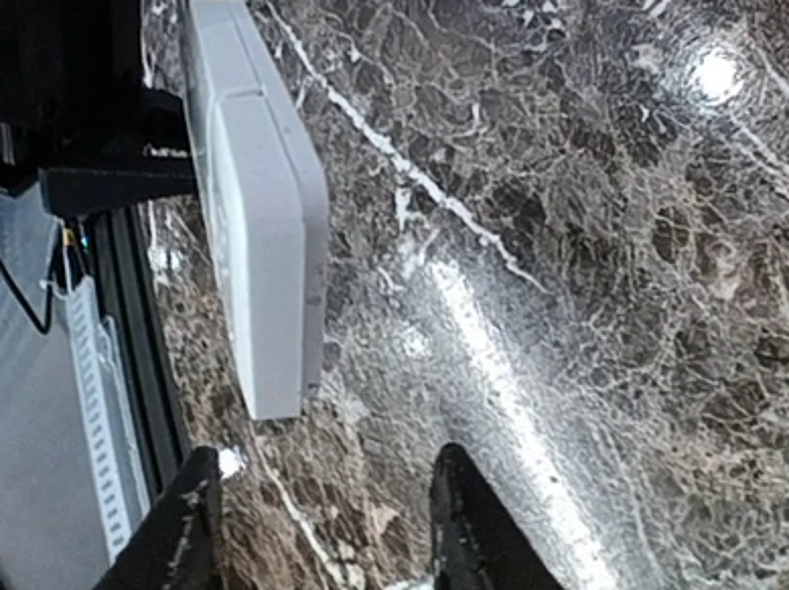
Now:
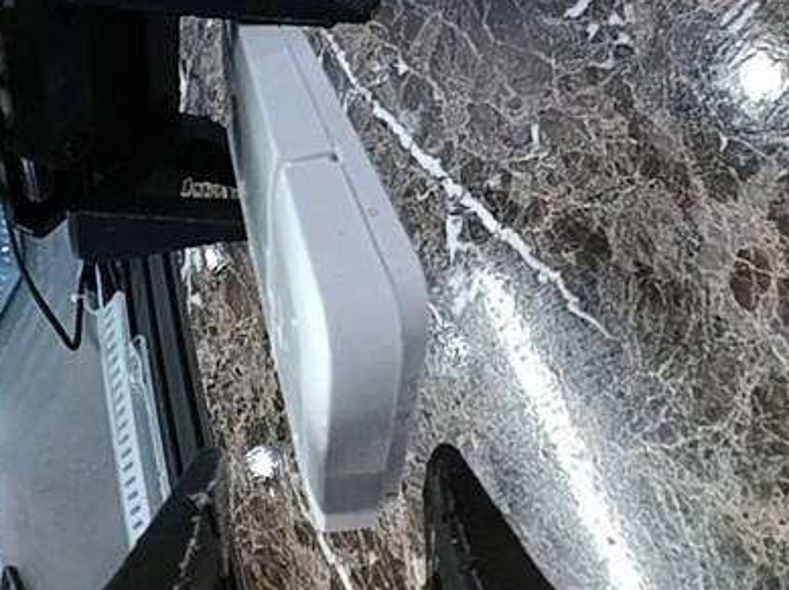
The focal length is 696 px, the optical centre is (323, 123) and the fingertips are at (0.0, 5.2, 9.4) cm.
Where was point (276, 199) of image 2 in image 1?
[213, 128]
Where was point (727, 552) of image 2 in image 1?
[659, 484]
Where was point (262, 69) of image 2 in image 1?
[207, 31]
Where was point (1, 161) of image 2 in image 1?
out of view
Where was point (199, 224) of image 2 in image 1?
[157, 178]
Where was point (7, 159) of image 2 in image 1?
out of view
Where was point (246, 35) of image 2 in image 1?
[196, 6]
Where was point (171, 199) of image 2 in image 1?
[132, 157]
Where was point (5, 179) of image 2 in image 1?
out of view
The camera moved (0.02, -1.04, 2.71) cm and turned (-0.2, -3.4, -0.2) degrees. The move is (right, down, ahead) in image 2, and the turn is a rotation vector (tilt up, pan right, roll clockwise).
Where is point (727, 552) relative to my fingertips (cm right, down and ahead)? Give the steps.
Match in image 1: (659, 484)
Lens distortion: too large to triangulate
Estimated depth: about 16.2 cm
Right of the camera: about 12.5 cm
Down from the camera: about 13.3 cm
Offset = (right, down, depth) - fingertips = (12.5, 13.3, 16.2) - (0.0, 5.2, 9.4) = (12.5, 8.1, 6.8) cm
Would the fingertips close on that exact spot? no
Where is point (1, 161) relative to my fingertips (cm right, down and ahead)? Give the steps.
Match in image 1: out of view, so can't triangulate
Estimated depth: about 18.7 cm
Right of the camera: about -9.4 cm
Down from the camera: about 1.1 cm
Offset = (right, down, depth) - fingertips = (-9.4, 1.1, 18.7) - (0.0, 5.2, 9.4) = (-9.4, -4.1, 9.3) cm
Would the fingertips close on that exact spot? no
